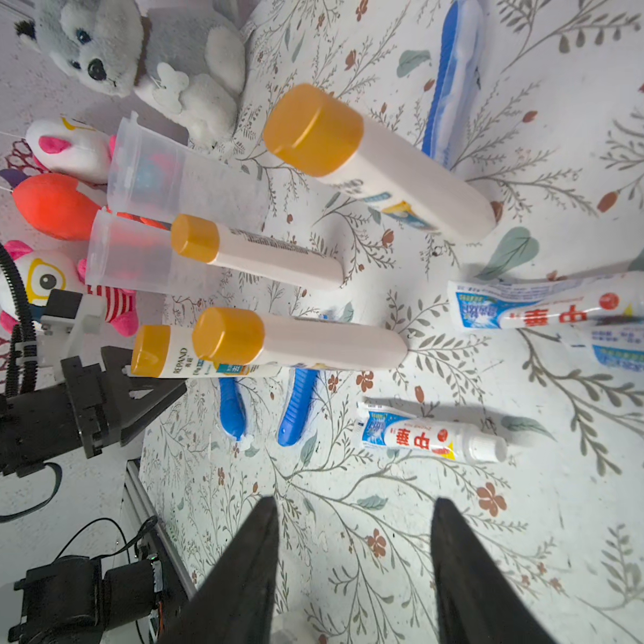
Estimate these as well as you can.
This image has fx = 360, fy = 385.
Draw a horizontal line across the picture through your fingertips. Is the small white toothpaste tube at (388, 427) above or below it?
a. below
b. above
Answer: b
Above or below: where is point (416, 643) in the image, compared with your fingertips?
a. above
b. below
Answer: b
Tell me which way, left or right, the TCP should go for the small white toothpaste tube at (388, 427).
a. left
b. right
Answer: b
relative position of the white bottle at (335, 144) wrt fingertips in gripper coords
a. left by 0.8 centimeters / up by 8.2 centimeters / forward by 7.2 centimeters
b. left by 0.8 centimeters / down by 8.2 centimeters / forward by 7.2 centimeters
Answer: a
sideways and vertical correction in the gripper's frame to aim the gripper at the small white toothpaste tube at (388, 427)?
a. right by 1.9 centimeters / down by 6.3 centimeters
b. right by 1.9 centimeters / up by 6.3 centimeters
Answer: a
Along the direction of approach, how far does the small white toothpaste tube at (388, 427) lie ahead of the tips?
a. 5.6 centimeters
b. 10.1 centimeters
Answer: b
